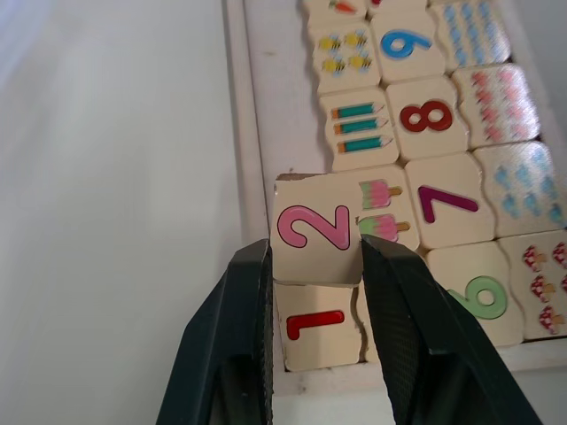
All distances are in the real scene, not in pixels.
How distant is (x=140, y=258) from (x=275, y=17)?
5.00 inches

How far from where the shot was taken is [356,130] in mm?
143

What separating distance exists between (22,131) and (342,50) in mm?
154

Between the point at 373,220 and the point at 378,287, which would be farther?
the point at 373,220

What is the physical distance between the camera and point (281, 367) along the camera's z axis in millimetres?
124

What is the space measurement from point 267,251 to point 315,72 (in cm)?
9.6

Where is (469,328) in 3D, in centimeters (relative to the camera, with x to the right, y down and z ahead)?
(3.3, 2.1, 6.2)

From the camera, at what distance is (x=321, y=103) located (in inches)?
5.84

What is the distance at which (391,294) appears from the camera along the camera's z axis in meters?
0.08

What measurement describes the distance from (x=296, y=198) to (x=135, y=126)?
3.87 inches

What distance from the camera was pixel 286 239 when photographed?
0.10m

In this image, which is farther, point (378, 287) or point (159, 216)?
point (159, 216)

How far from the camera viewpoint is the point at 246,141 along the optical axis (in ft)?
0.49

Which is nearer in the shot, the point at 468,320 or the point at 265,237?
the point at 468,320

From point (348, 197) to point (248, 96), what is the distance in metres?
0.08

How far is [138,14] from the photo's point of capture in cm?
17.6

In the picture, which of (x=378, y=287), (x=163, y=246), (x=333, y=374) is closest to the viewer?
(x=378, y=287)

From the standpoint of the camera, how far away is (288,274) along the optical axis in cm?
9.7

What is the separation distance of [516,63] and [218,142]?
132mm

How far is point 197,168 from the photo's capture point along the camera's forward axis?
0.494ft

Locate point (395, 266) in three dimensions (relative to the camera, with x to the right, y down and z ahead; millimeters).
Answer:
(25, 12, 77)

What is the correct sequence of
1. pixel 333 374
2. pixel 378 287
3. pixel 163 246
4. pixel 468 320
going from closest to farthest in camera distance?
pixel 468 320 < pixel 378 287 < pixel 333 374 < pixel 163 246

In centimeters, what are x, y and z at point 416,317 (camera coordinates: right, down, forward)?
(2.5, 1.9, 6.4)
